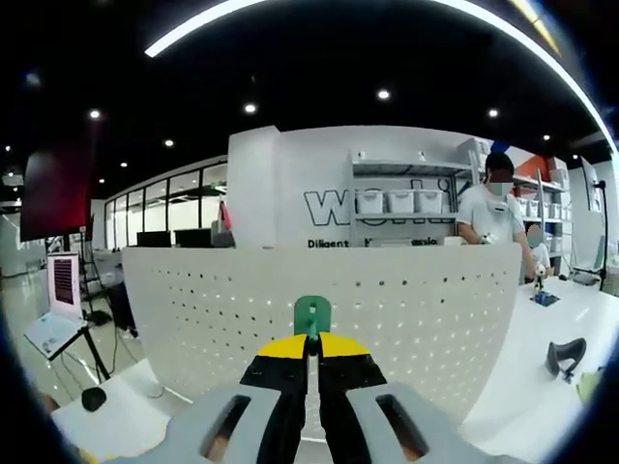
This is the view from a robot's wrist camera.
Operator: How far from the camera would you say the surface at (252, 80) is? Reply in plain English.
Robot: Seen from the camera, the surface at (252, 80) lies at a depth of 195.7cm.
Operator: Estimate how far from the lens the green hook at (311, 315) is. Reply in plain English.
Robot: Measured from the camera, the green hook at (311, 315) is 13.1cm away.
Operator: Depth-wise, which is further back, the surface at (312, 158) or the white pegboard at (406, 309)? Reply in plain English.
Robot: Looking at the surface at (312, 158) and the white pegboard at (406, 309), the one further back is the surface at (312, 158).
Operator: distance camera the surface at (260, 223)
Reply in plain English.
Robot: From where the picture was taken, the surface at (260, 223) is about 258.8cm away.
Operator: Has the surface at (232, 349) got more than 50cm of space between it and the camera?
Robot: no
